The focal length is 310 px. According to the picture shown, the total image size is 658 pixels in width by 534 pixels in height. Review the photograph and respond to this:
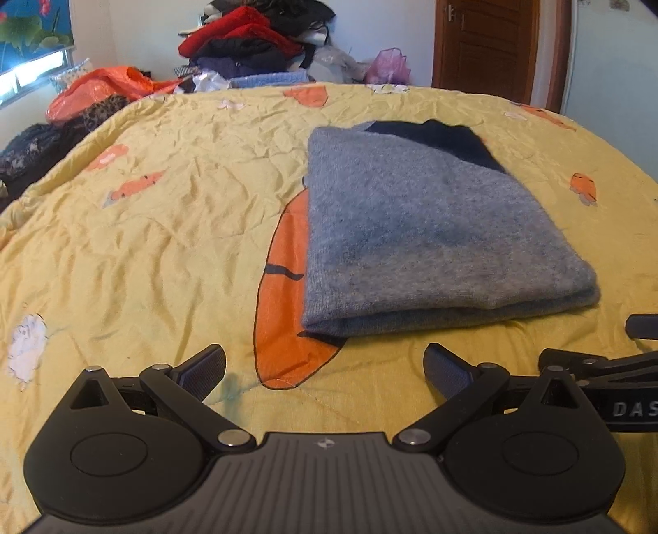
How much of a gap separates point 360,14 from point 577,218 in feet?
7.438

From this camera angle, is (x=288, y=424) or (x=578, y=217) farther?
(x=578, y=217)

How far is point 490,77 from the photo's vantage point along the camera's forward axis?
1.785m

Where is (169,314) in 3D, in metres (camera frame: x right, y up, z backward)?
(-0.101, -0.027, -0.181)

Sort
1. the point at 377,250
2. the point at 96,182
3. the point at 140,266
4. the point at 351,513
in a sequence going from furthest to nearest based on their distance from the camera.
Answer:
the point at 96,182, the point at 140,266, the point at 377,250, the point at 351,513

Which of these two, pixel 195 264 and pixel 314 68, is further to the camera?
pixel 314 68

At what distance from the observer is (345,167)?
21.8cm

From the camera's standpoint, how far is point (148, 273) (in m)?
0.206

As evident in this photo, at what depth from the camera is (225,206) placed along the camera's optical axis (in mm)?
270

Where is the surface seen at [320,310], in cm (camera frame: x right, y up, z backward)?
(-0.2, -1.9, -15.9)

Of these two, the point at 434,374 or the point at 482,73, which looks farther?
the point at 482,73

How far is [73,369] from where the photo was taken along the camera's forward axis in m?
0.144

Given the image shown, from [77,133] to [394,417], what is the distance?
29.41 inches

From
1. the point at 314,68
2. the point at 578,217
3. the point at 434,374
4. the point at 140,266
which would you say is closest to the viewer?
the point at 434,374

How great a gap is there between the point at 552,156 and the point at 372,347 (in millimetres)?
439

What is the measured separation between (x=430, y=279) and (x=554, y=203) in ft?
0.732

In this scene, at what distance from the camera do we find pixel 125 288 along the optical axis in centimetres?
19.5

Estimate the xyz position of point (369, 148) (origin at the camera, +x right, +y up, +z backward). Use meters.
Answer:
(0.039, 0.106, -0.244)

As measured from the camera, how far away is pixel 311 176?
22.8 centimetres

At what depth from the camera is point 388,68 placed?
1.658m

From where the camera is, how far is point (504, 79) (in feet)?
5.817

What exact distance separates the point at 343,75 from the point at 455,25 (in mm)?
1033

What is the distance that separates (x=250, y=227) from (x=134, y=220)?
0.128 metres
